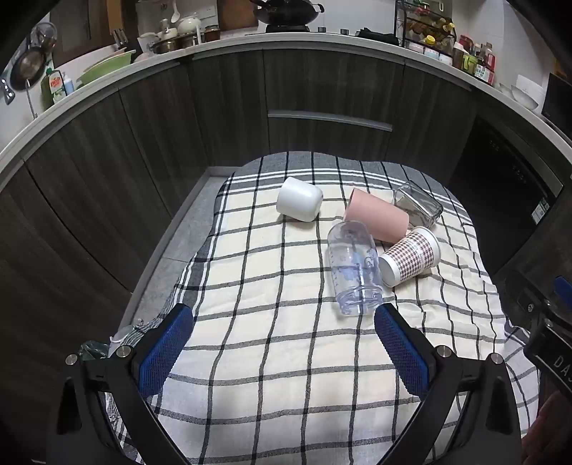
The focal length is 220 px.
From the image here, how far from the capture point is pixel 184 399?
0.662ft

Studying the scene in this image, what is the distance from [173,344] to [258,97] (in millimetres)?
1045

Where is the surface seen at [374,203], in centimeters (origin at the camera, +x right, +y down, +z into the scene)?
(14.5, -6.2, 32.5)

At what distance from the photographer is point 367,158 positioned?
3.275 ft

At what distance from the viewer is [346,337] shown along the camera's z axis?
0.265 m

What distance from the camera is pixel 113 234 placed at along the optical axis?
0.590 metres

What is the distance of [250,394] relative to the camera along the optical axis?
0.719ft

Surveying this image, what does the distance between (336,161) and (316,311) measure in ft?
1.267

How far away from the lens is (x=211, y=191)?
3.937 ft

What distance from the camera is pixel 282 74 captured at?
73.8 centimetres

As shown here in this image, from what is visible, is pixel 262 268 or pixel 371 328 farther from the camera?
pixel 262 268

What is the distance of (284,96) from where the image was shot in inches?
32.55

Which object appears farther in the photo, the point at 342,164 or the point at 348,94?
the point at 348,94

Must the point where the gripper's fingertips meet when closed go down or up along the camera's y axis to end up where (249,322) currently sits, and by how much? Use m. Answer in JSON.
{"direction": "down", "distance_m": 0.073}

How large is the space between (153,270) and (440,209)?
1.041m

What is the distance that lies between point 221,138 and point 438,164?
3.814ft

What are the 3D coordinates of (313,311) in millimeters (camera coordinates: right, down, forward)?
(41, 94, 292)

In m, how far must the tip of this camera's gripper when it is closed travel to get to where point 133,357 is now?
0.091

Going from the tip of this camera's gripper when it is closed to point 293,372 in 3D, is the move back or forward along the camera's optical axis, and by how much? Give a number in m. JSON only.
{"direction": "forward", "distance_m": 0.108}

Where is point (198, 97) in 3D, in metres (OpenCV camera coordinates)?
(-0.424, -0.722, 0.861)

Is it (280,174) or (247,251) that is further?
(280,174)

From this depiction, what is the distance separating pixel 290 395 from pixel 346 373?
0.075 meters

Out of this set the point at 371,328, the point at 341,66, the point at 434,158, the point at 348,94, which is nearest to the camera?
the point at 371,328

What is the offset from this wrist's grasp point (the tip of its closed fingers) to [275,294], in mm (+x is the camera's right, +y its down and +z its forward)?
(-12, 38, 178)

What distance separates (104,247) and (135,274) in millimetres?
206

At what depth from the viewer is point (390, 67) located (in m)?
0.606

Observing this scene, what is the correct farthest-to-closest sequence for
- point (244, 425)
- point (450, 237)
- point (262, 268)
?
point (450, 237) → point (262, 268) → point (244, 425)
